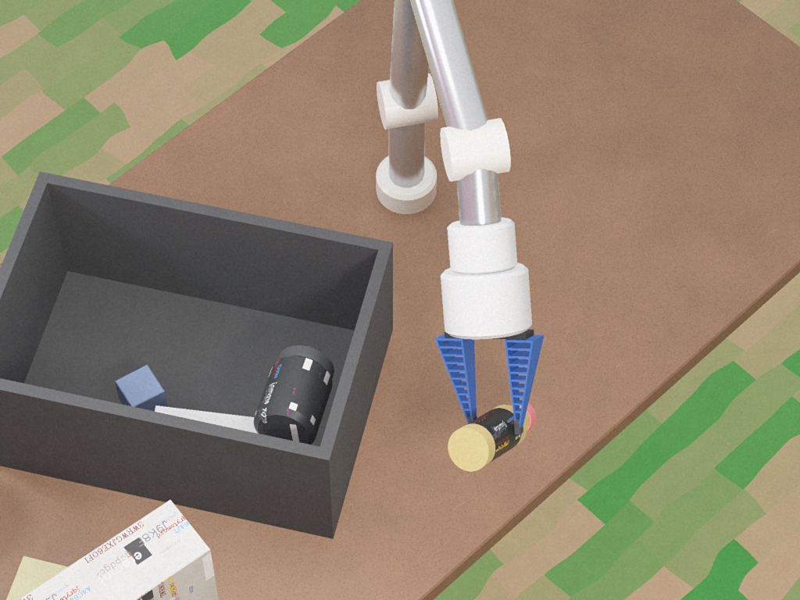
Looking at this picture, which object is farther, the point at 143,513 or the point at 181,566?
the point at 143,513

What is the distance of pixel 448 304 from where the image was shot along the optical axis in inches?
80.34

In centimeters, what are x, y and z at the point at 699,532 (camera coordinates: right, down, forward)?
(43.1, 33.4, 307.8)

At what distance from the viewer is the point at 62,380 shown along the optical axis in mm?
2294

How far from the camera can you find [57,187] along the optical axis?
2232 mm

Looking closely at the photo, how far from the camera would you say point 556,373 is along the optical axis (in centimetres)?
230.4

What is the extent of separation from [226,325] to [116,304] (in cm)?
12.5

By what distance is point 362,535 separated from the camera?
7.214 ft

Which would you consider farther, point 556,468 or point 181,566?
point 556,468

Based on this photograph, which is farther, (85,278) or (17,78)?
(17,78)

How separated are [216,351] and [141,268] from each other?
0.123 metres

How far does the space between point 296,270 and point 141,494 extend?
0.931ft

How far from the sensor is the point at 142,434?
6.897 feet

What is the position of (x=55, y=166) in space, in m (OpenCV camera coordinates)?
(-0.551, -0.213, 3.424)

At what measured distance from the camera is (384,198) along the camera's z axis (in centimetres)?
240.2

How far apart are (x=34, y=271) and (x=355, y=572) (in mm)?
462

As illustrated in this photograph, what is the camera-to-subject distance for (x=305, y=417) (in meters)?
2.140
